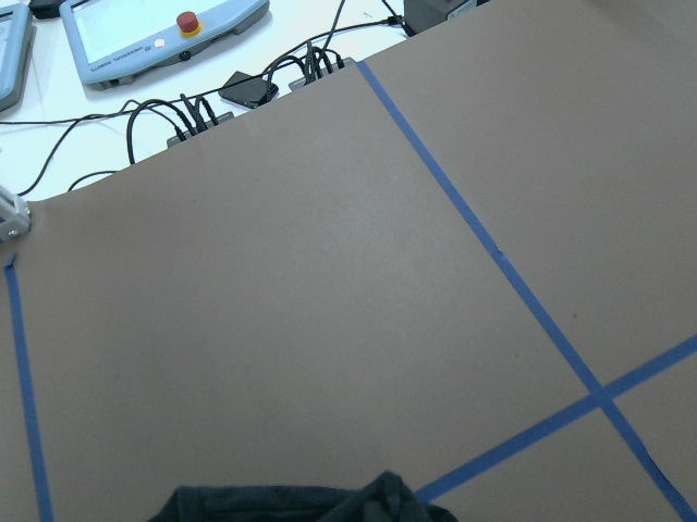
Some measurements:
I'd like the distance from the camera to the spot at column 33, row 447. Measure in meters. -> 0.394 meters
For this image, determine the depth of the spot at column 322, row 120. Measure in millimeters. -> 511 millimeters
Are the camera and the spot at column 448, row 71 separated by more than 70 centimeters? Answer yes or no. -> no
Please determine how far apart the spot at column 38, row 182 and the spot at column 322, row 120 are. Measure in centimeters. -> 42.4 centimeters
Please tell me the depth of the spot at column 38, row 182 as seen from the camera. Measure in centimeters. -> 67.4 centimeters
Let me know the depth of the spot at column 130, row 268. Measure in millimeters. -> 459 millimeters
